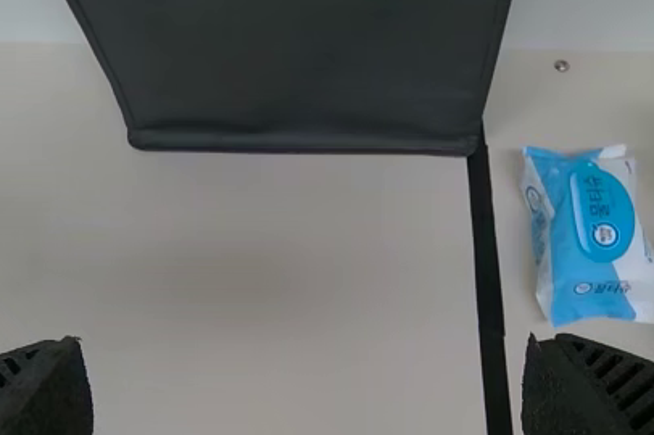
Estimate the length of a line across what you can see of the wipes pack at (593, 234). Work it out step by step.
Actual span ≈ 7.5 cm
Endpoints: (534, 243), (641, 228)
Apparent span = √((641 − 534)² + (243 − 228)²) = 108 px
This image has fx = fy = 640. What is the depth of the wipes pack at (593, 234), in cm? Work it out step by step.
Distance from the camera = focal length × actual span / apparent span = 640 × 7.5 / 108 = 44.4 cm
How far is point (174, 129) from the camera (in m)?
0.528
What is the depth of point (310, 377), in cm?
45.8
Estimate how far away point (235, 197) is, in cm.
52.2
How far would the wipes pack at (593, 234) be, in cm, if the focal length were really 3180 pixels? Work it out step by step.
Distance from the camera = focal length × actual span / apparent span = 3180 × 7.5 / 108 = 220.8 cm
